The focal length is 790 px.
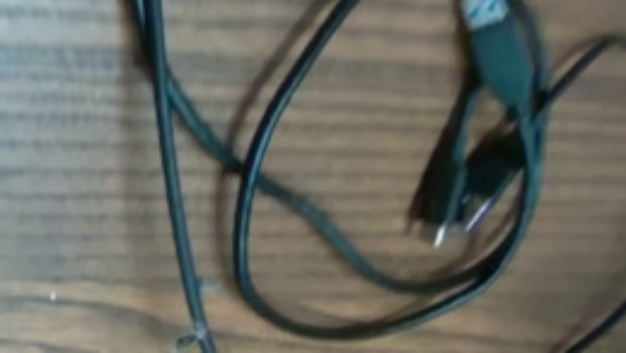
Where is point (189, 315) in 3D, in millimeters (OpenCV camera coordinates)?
(-39, 44, 247)

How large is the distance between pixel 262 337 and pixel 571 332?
6.55 inches

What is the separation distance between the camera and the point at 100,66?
20.9 cm

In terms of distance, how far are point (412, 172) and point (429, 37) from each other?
0.157 ft

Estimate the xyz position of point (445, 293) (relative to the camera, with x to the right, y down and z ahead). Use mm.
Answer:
(48, 44, 320)

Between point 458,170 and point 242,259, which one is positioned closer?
point 242,259

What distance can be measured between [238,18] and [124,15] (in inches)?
1.47

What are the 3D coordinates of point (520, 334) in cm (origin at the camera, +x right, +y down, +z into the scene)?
(8.3, 6.5, 35.3)

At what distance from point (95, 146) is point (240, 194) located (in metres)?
0.046

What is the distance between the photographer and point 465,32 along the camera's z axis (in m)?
0.294

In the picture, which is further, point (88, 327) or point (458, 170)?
point (458, 170)

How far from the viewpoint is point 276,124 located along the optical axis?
251mm

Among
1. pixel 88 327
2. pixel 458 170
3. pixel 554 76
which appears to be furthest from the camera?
pixel 554 76

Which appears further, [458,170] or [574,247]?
[574,247]

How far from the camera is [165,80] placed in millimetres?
218

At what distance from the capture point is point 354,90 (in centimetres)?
26.8

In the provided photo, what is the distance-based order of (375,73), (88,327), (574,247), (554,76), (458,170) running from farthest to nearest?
(574,247) > (554,76) > (458,170) > (375,73) > (88,327)

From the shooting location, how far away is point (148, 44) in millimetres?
214

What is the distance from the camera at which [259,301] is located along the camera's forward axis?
0.258 meters

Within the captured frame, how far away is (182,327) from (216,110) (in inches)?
2.72

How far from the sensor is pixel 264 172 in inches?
9.95

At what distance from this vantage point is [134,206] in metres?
0.225

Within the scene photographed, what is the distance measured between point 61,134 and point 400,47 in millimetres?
123
